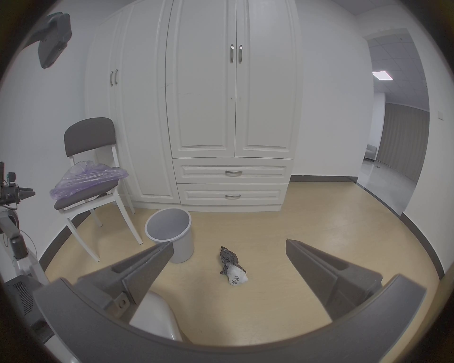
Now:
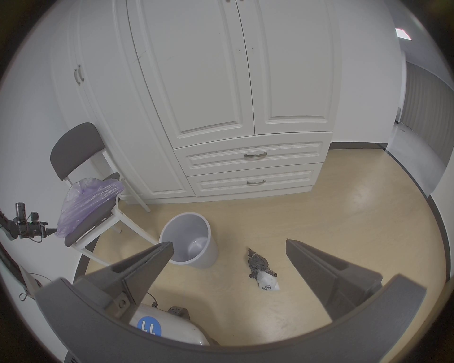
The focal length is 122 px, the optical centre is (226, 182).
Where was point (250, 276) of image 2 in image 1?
[221, 272]
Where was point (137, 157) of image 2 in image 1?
[140, 158]
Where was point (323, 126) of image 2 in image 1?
[286, 154]
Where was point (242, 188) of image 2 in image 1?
[221, 200]
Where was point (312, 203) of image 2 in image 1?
[281, 219]
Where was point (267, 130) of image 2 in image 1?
[243, 154]
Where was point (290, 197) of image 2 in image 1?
[261, 214]
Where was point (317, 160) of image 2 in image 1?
[282, 181]
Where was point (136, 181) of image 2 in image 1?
[131, 181]
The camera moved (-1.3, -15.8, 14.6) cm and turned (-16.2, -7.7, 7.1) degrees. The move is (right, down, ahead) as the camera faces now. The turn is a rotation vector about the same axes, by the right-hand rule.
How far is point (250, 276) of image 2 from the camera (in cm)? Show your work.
In image 1: (221, 272)
Lens distortion: too large to triangulate
Depth by eye ≈ 48.3 cm
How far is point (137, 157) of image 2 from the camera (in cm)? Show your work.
In image 1: (140, 158)
Lens distortion: too large to triangulate
Depth by eye ≈ 60.2 cm
